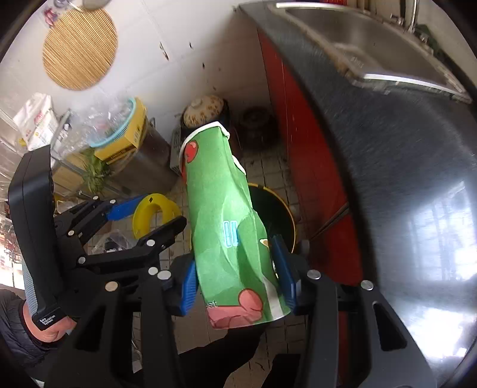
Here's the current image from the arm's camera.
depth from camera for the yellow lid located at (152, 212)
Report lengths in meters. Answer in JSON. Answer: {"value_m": 0.196}
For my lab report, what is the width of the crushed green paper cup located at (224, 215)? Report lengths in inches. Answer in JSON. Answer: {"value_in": 1.6}
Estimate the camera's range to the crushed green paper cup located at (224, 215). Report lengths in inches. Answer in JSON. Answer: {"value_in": 3.9}
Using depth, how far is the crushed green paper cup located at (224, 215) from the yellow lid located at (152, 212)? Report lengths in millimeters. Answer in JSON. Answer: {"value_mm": 135}
